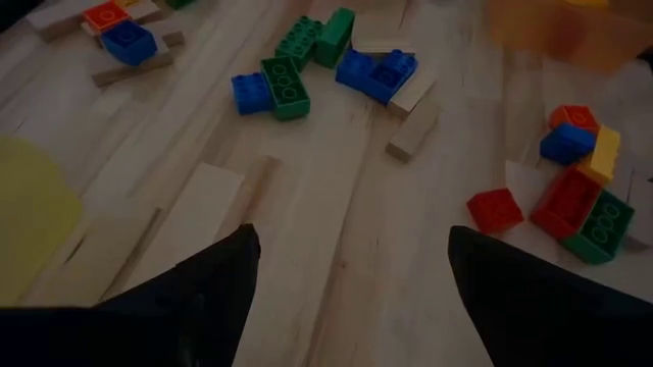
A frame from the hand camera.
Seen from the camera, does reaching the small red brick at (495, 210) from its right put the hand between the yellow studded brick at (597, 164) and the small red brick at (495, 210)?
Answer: yes
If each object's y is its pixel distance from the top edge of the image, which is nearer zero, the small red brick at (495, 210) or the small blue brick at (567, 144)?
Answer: the small blue brick
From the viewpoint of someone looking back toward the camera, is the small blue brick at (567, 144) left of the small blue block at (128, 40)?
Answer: yes
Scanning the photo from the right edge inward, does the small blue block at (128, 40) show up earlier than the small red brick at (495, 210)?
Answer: no
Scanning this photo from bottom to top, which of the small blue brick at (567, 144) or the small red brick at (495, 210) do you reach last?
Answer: the small blue brick
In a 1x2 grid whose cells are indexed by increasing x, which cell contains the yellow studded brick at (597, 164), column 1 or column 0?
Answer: column 1
